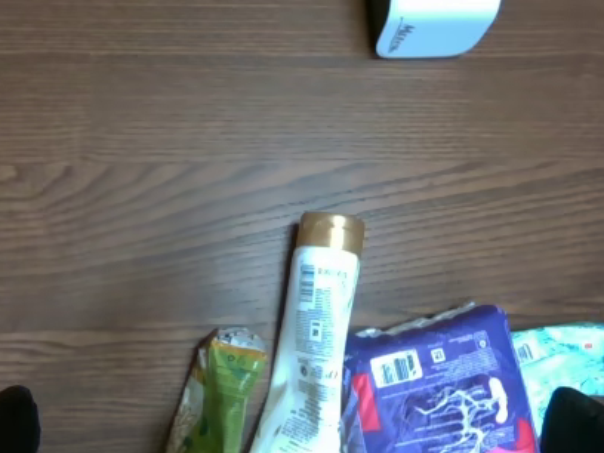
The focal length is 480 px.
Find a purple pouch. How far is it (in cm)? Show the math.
Position in the image: (438, 440)
Edge pixels: (344, 436), (526, 395)
Apparent size = sqrt((526 - 344)^2 + (436 - 395)^2) = 187 px
Actual size: about 12.7 cm
Distance from the camera = focal length * actual size / apparent size = 480 * 12.7 / 187 = 32.6 cm
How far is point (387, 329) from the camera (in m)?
0.38
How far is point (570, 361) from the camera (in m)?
0.37
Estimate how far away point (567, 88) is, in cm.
43.2
